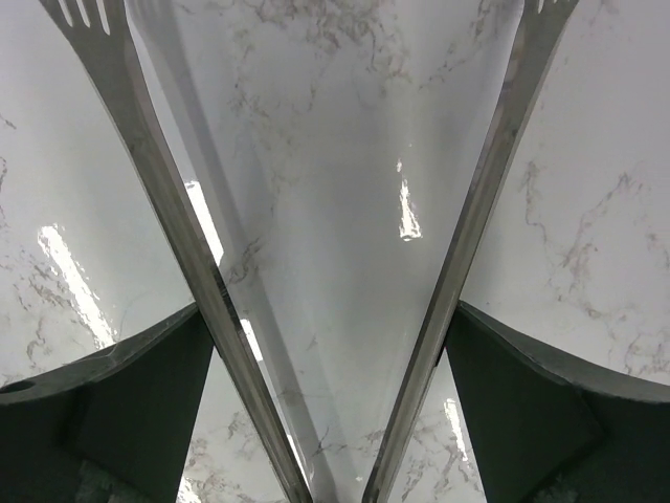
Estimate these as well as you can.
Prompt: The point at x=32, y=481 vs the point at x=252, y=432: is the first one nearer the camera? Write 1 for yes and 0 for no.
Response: 1

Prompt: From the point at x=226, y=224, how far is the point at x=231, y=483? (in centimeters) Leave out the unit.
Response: 12.2

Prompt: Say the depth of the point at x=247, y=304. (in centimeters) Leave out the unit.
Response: 15.5

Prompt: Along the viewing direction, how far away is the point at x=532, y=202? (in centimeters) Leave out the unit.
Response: 13.9

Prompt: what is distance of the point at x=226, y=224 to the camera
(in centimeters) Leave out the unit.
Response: 14.5

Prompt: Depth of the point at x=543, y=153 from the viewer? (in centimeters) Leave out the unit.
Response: 13.4

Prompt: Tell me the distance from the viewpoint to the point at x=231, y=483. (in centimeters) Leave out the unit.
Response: 18.4

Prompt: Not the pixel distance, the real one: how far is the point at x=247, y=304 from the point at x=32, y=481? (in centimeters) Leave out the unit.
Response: 9.4

